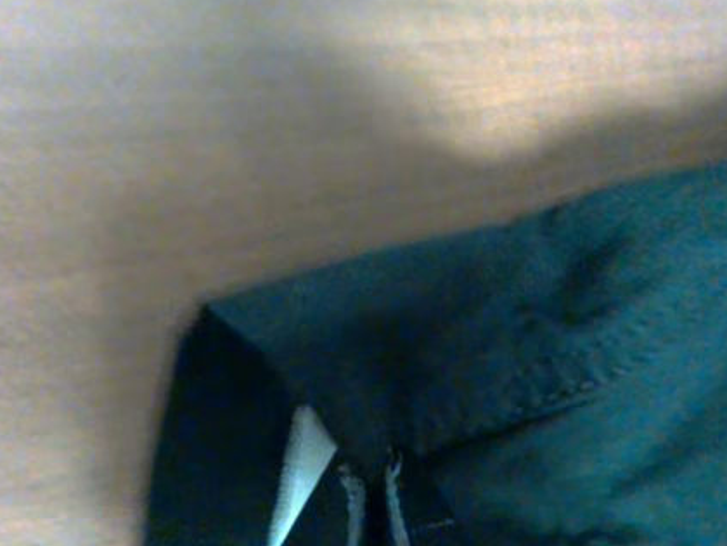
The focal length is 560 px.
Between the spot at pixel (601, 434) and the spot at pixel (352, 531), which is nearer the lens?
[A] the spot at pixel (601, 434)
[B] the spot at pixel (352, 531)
B
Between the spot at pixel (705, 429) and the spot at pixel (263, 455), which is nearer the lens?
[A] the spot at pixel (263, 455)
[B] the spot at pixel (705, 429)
A
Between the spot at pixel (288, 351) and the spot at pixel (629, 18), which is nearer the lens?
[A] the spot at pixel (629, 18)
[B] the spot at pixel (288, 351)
B
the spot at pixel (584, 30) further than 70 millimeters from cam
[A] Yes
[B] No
A
